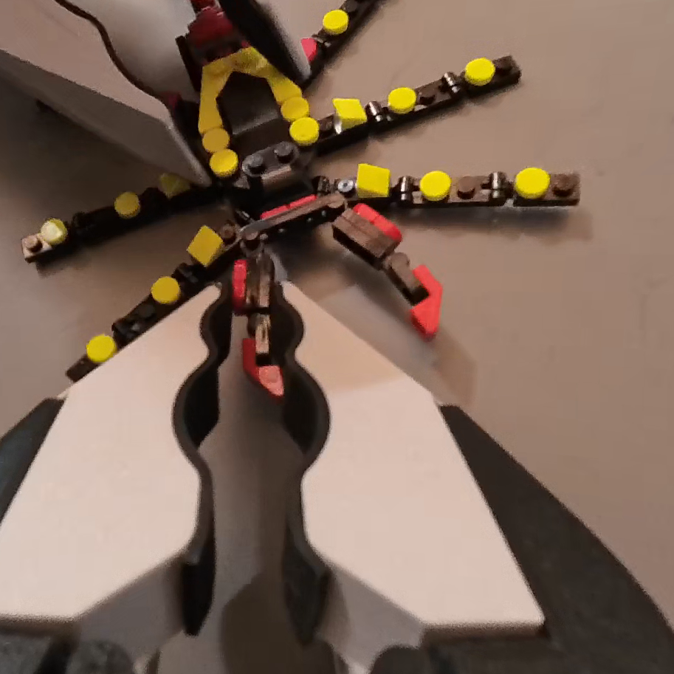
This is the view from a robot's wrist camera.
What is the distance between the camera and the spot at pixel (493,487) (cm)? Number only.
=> 8.3
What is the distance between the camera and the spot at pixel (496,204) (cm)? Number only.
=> 17.1
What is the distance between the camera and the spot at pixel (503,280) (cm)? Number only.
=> 16.9
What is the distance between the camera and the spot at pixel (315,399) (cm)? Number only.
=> 9.8
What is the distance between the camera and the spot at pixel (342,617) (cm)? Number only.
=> 7.2
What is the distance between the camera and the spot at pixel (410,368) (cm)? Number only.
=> 16.1
